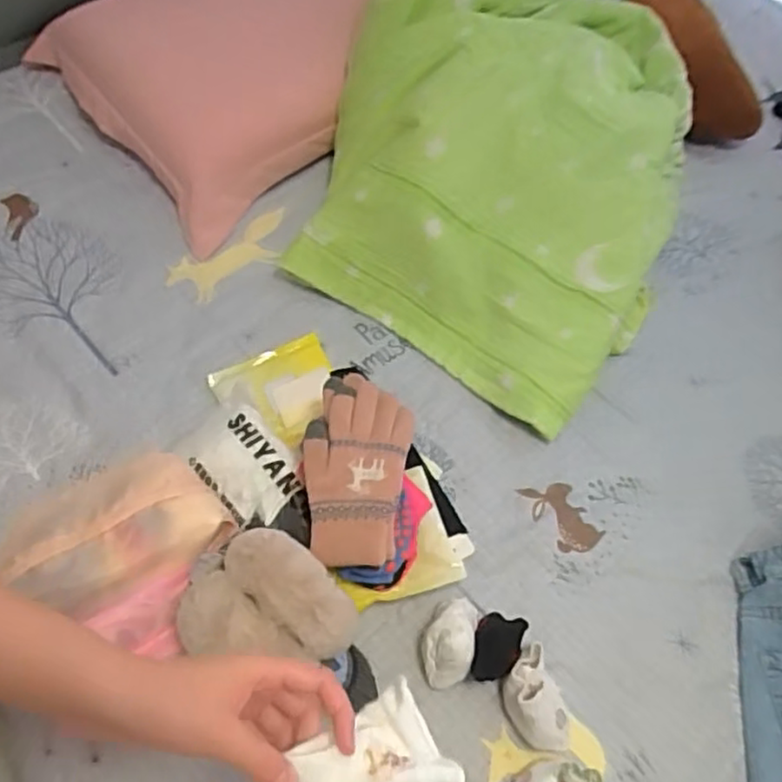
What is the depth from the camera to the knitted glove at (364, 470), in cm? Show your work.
Edge pixels: (363, 377), (331, 568)
Physical size across the line of sight ≈ 19.9 cm
Apparent size = sqrt((363 - 331)^2 + (568 - 377)^2) = 194 px
Focal length ≈ 680 px
Distance from the camera = focal length * physical size / apparent size = 680 * 19.9 / 194 = 69.8 cm
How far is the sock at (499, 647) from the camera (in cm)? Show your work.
Edge pixels: (497, 612), (480, 682)
Physical size across the line of sight ≈ 7.4 cm
Apparent size = sqrt((497 - 480)^2 + (682 - 612)^2) = 72 px
Distance from the camera = focal length * physical size / apparent size = 680 * 7.4 / 72 = 69.9 cm
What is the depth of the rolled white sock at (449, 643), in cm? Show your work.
Edge pixels: (454, 598), (440, 689)
Physical size across the line of sight ≈ 9.4 cm
Apparent size = sqrt((454 - 440)^2 + (689 - 598)^2) = 92 px
Distance from the camera = focal length * physical size / apparent size = 680 * 9.4 / 92 = 69.5 cm
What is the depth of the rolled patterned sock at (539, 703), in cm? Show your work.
Edge pixels: (522, 648), (564, 751)
Physical size across the line of sight ≈ 10.9 cm
Apparent size = sqrt((564 - 522)^2 + (751 - 648)^2) = 111 px
Distance from the camera = focal length * physical size / apparent size = 680 * 10.9 / 111 = 66.8 cm
